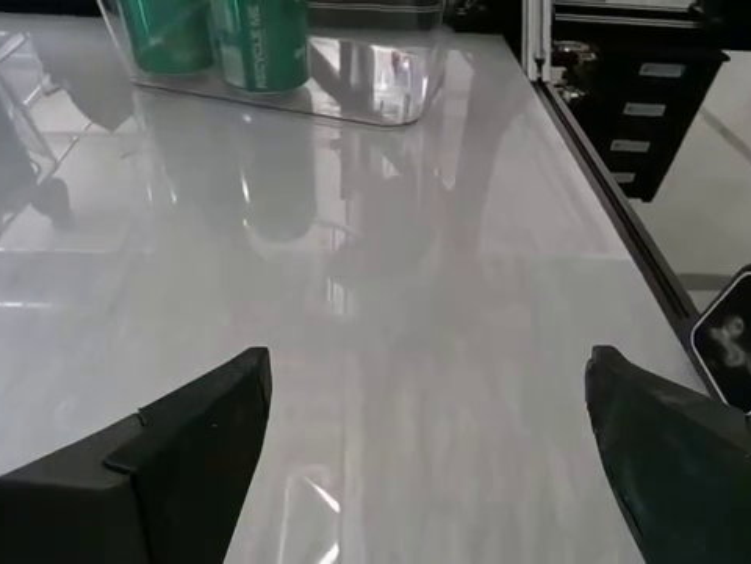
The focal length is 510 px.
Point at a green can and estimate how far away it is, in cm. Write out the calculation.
Location: (260, 25)
Opposite edges: (219, 47), (307, 47)
Apparent size = 307 - 219 = 88 px
Actual size ≈ 6.1 cm
Depth = focal length · actual size / apparent size = 510 · 6.1 / 88 = 35.4 cm
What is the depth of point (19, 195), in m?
0.280
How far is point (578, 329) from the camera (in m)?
0.230
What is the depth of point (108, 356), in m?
0.205
